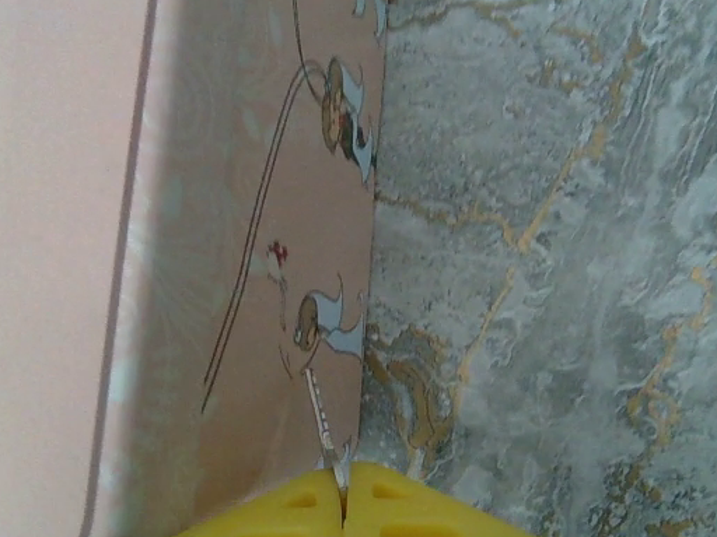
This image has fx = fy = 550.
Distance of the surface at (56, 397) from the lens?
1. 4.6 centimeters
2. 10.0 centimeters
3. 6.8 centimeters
3
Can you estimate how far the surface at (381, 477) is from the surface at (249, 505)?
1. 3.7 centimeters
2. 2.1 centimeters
2
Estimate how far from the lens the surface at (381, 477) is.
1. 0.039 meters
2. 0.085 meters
2
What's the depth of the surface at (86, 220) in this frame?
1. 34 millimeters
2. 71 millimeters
2
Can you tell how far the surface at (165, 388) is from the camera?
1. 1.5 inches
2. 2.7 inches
2
